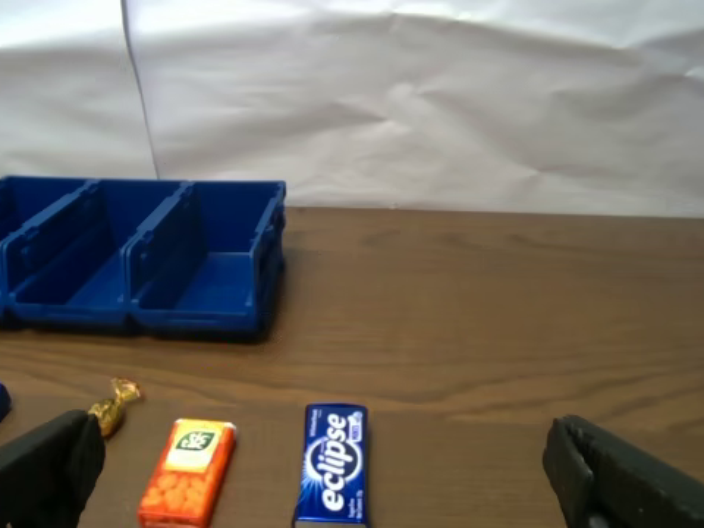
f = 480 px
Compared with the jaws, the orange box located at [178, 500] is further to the left in the image.
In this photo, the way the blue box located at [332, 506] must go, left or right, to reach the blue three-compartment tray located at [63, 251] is left.
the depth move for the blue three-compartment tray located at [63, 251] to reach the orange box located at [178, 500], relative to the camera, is closer
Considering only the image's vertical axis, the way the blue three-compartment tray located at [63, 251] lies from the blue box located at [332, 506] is up.
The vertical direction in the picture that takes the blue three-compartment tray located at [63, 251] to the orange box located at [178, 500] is down.
